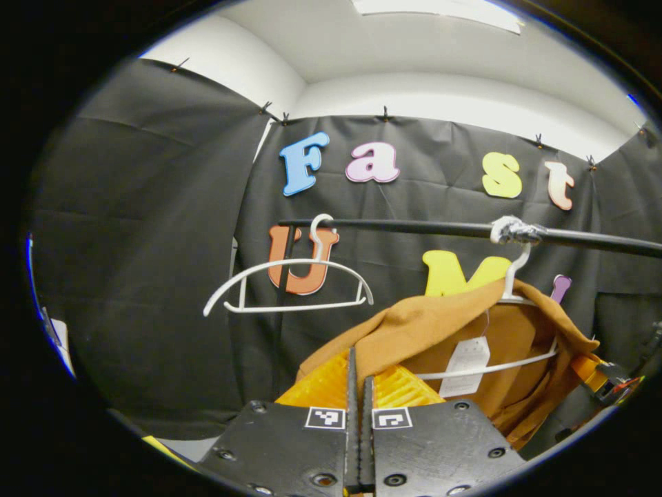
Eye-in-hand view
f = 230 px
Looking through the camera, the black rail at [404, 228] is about 25.4 cm away.
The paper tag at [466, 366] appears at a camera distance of 15.8 cm.
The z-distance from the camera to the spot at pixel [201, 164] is 75.5 cm.
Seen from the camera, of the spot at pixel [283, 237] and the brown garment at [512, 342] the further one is the spot at pixel [283, 237].
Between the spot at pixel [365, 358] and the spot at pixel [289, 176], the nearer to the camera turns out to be the spot at pixel [365, 358].
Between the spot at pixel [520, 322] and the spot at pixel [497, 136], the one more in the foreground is the spot at pixel [520, 322].
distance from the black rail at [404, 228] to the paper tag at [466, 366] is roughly 19.3 cm
